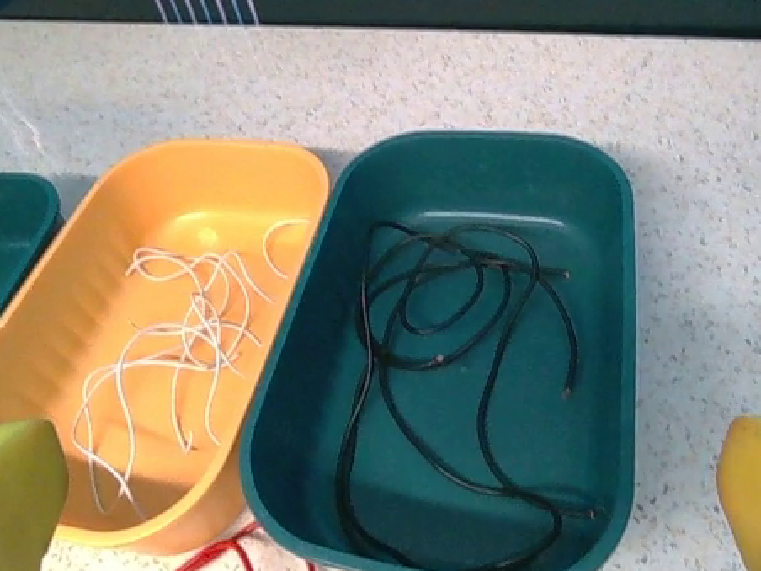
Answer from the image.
Q1. Can you tell me whether moving the gripper 200 millimeters forward would leave its fingertips short of the orange plastic tray seen at [192, 197]? Answer in JSON.
A1. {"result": true}

Q2. is the robot hand on the right or left of the teal tray seen at [548, 186] in this shot? Answer in JSON.
A2. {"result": "left"}

Q3. In camera terms, the target is the teal tray seen at [548, 186]: what left/right, up/down and forward/back move should the orange plastic tray seen at [192, 197] make to get there? I need it in mm. Count right and up and forward as positive. Answer in JSON.
A3. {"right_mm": 233, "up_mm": 6, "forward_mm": -68}

